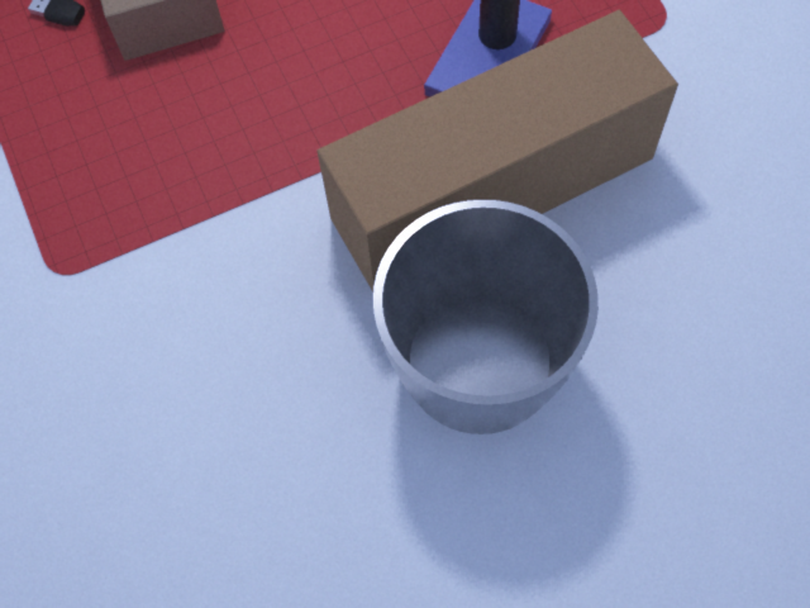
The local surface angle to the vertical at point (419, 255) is 6°.
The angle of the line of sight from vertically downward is 24°.
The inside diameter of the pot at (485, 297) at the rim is 9.4 cm.
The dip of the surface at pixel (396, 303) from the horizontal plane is 82°.
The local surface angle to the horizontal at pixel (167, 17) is 90°.
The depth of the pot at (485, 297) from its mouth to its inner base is 7.7 cm.
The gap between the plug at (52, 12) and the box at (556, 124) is 21.0 cm.
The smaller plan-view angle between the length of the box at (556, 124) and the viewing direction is 66°.
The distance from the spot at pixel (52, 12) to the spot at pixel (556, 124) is 32.7 cm.
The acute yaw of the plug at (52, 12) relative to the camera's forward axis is 67°.
